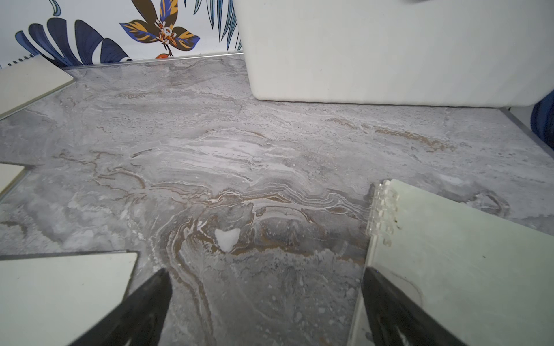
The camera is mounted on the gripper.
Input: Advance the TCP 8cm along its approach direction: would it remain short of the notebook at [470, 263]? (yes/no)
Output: no
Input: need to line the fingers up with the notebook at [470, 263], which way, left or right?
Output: right
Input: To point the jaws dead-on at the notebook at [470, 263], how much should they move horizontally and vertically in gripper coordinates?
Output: 14.1cm to the right / 2.8cm down
